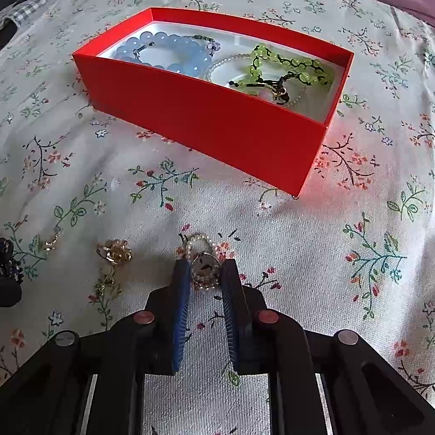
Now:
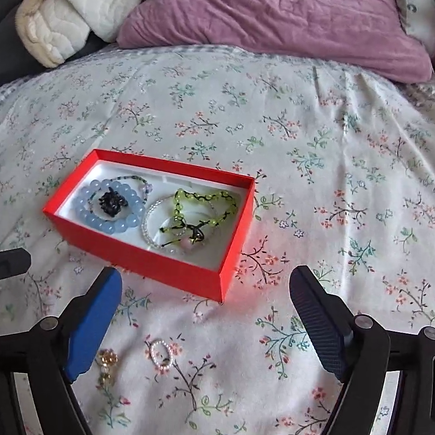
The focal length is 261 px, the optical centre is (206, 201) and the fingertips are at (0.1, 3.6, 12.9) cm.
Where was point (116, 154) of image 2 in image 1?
[177, 12]
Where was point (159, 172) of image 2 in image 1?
[230, 33]
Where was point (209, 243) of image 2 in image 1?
[295, 106]
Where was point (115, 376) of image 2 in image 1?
[123, 282]
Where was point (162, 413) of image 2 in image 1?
[188, 350]
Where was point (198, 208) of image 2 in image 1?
[279, 72]
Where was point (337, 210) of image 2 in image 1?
[423, 132]
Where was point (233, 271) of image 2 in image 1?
[314, 158]
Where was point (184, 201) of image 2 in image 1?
[263, 61]
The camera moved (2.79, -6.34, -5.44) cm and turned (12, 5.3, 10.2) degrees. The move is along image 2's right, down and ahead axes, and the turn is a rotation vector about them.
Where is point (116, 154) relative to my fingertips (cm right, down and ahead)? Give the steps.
Match in image 1: (177, 12)
Lens distortion: too large to triangulate
Depth ≈ 25.8 cm
Right of the camera ≈ -9.4 cm
Down from the camera ≈ -4.9 cm
From the fingertips = (right, down, depth) - fingertips = (-9.4, -4.9, 25.8) - (0.1, 3.6, 12.9) = (-9.5, -8.5, 12.9) cm
Between the fingers? no
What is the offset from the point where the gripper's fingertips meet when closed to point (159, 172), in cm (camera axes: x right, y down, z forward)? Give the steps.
Match in image 1: (230, 33)
Lens distortion: too large to triangulate
Depth ≈ 24.9 cm
Right of the camera = (x - centre x) * depth / focal length = (159 - 206) * 24.9 / 261 = -4.5 cm
Down from the camera = (y - centre y) * depth / focal length = (172 - 201) * 24.9 / 261 = -2.8 cm
From the fingertips = (right, down, depth) - fingertips = (-4.5, -2.8, 24.9) - (0.1, 3.6, 12.9) = (-4.6, -6.4, 12.0) cm
Between the fingers? no
